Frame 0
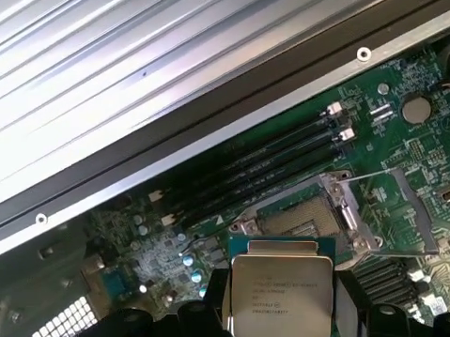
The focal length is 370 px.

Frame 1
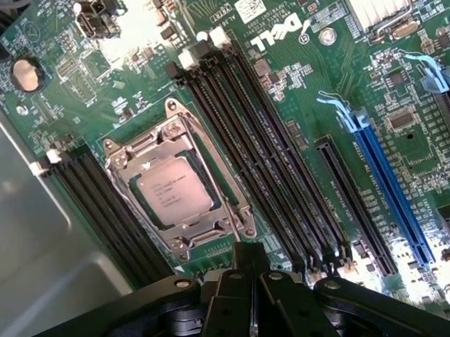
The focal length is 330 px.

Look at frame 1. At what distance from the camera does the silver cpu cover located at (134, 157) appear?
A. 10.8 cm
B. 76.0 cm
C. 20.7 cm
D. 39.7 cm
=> C.
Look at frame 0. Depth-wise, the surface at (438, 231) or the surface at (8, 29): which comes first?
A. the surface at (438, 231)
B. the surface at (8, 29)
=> A.
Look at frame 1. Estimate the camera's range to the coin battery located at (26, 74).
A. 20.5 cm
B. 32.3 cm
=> A.
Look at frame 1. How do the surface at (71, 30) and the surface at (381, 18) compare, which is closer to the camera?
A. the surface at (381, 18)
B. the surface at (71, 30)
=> A.
